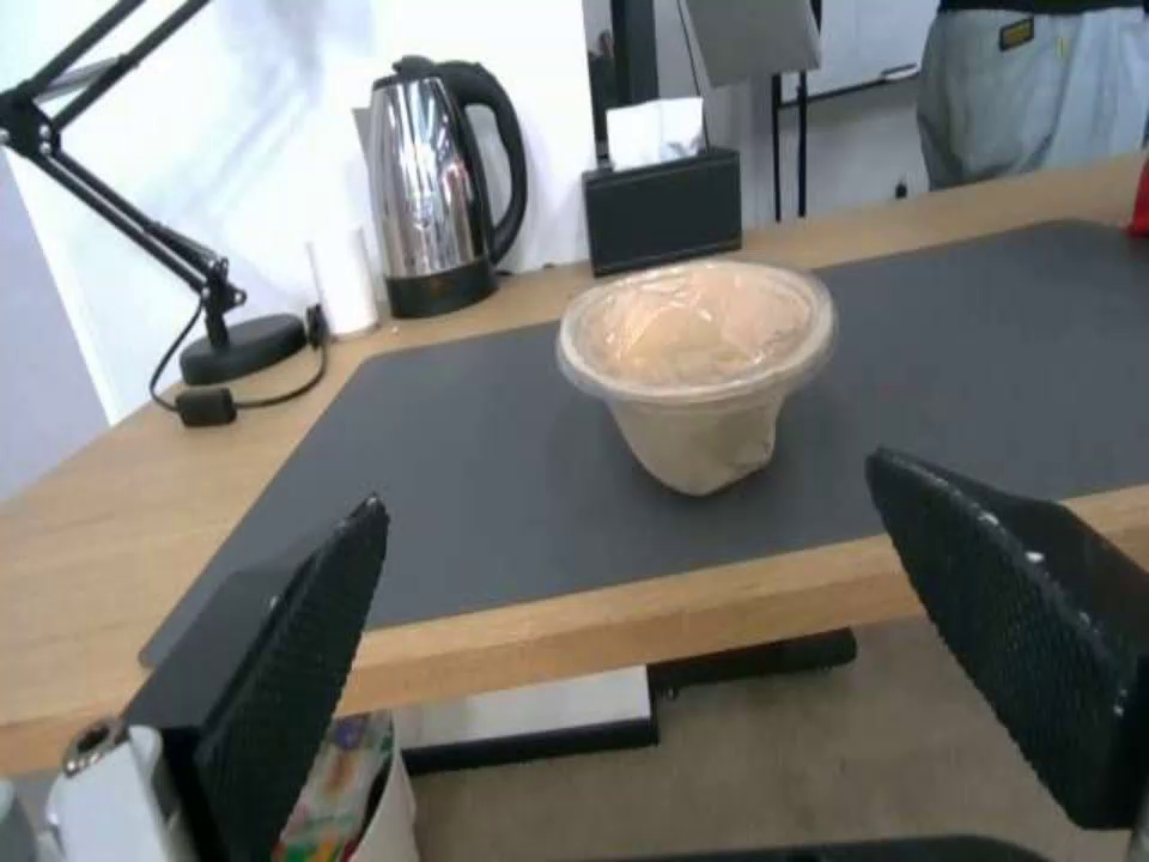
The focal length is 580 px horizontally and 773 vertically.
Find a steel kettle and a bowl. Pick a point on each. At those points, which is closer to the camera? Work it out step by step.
Steel kettle: pixel (441, 241), depth: about 71.3 cm
Bowl: pixel (695, 351), depth: about 38.5 cm
Depths: 38.5 < 71.3
Answer: bowl
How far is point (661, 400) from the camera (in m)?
0.250
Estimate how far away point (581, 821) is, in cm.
106.1
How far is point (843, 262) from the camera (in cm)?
61.5
